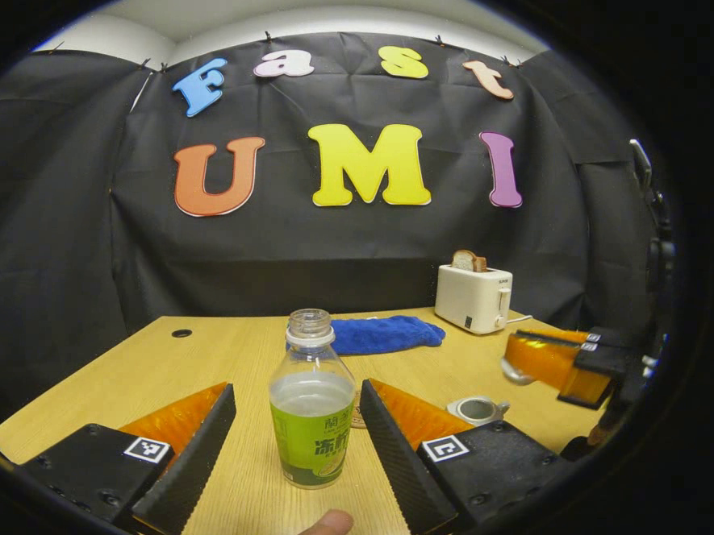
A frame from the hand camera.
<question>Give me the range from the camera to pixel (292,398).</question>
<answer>roughly 13.3 centimetres</answer>
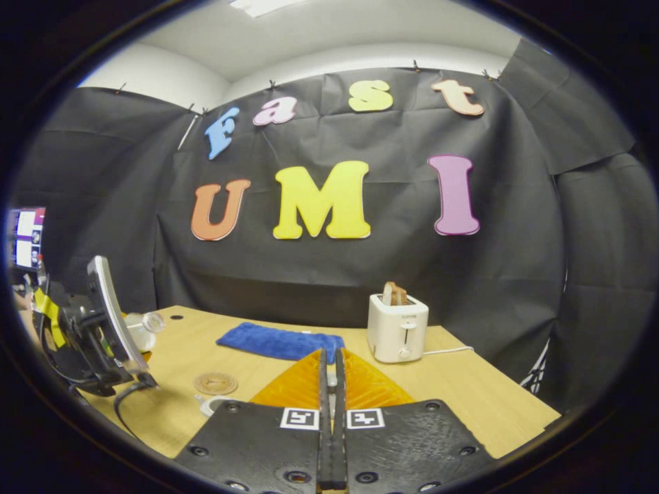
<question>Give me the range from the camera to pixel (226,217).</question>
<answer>roughly 83.5 centimetres</answer>
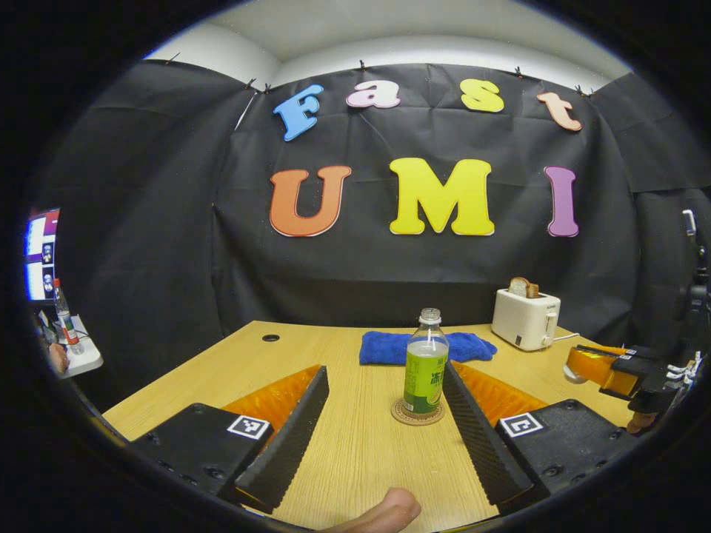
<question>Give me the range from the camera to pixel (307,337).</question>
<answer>roughly 63.5 centimetres</answer>
